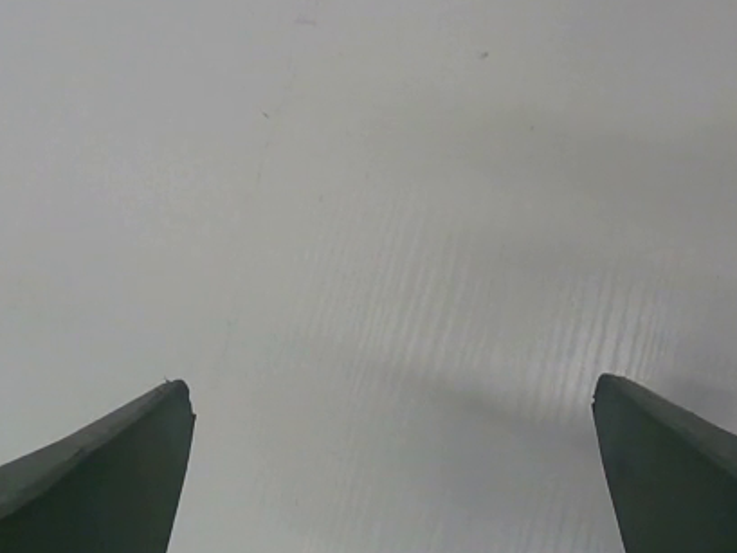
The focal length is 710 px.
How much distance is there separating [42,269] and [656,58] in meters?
0.304

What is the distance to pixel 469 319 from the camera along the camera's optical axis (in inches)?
10.63

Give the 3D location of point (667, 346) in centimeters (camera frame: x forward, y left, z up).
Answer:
(23.8, -10.4, -2.4)

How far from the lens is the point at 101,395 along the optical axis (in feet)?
1.109

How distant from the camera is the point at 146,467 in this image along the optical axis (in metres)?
0.122

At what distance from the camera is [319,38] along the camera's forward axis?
0.318 m

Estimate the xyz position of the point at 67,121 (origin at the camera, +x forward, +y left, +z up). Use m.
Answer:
(0.373, 0.155, 0.080)

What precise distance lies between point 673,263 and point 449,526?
0.126 meters

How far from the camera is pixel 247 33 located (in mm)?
335

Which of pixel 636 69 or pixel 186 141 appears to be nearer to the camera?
pixel 636 69

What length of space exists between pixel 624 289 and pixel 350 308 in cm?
10.9

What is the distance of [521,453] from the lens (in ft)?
0.834

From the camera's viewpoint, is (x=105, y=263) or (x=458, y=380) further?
(x=105, y=263)

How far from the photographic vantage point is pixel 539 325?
0.848 ft

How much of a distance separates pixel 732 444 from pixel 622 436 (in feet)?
0.099

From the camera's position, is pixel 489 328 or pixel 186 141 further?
pixel 186 141

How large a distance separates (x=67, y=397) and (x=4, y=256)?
0.088 meters

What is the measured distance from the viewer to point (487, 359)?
0.870ft

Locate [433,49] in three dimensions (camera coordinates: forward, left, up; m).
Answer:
(0.294, -0.027, 0.094)

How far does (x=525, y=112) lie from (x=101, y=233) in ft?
0.698

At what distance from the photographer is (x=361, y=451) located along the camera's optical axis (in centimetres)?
28.0
